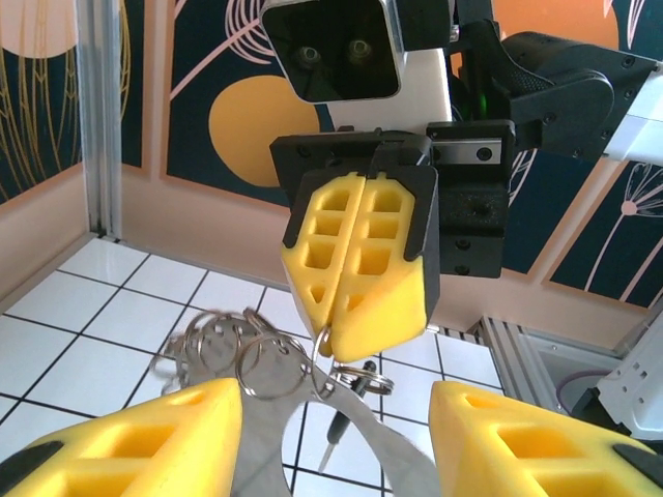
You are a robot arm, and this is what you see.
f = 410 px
Operator: How much distance separates the camera from the spot at <113, 308>? Answer in mm. No need to be exact.
Robot: ~566 millimetres.
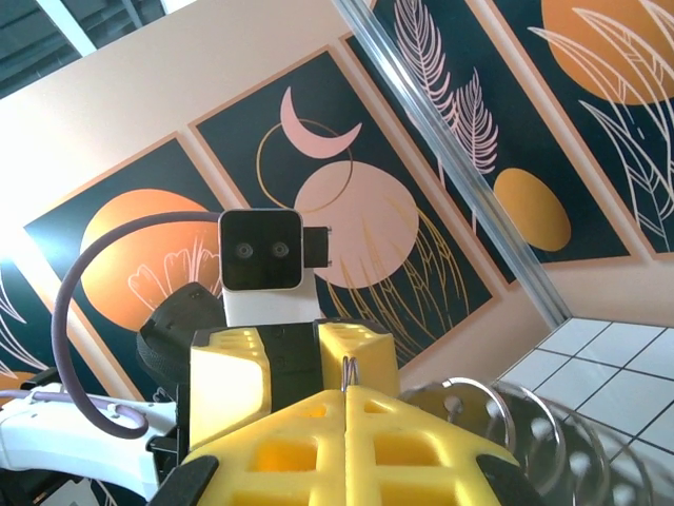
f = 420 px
Operator: How much distance separates the camera from the spot at <393, 431>? Answer in mm. No need to be exact.
Robot: ~71 millimetres.
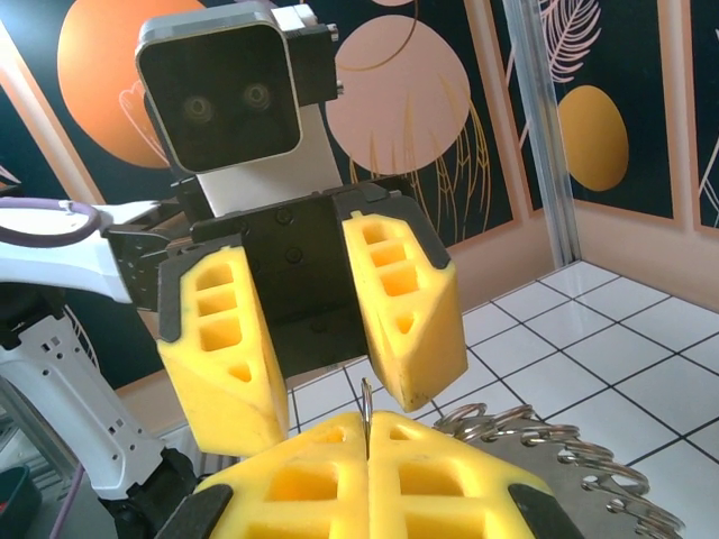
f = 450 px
Operator: How much distance separates the camera from the spot at <627, 120>? Answer in mm. No need to be exact.
Robot: ~652 millimetres.
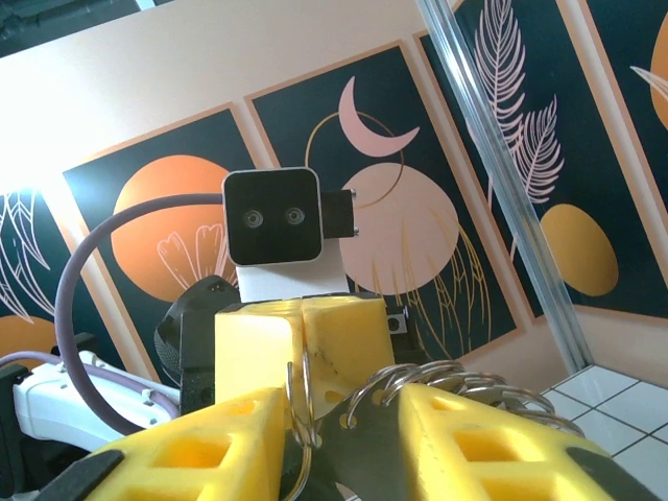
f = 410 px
Operator: How much distance separates the camera from the spot at <387, 368>? Answer in mm. No need to be exact.
Robot: ~102 millimetres.
